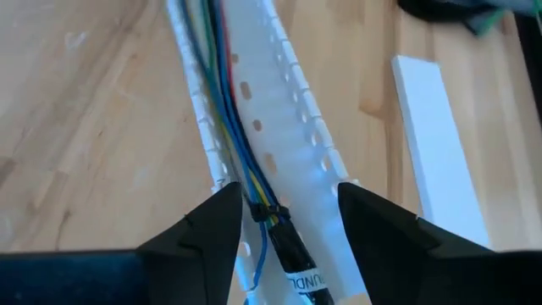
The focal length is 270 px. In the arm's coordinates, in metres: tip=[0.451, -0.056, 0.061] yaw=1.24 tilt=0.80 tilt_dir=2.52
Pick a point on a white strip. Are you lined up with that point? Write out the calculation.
White strip: pixel (450, 207)
Spot straight below the gripper: (260, 218)
Error right in the image ~ 0.160 m
Error up in the image ~ 0.018 m
Image right, in the arm's axes = (cos(yaw), sin(yaw)) = (cos(1.24), sin(1.24)) = (0.325, 0.946)
Image up, in the arm's axes = (-sin(yaw), cos(yaw)) = (-0.946, 0.325)
Move = error right * image right + error up * image up = 0.160 * (0.325, 0.946) + 0.018 * (-0.946, 0.325) = (0.035, 0.157) m
Goal = tip + move = (0.451, -0.056) + (0.035, 0.157) = (0.486, 0.101) m
Length of the move = sqrt(0.035**2 + 0.157**2) = 0.161 m
Lined up (within 0.02 m)? 0.161 >= 0.02, so no
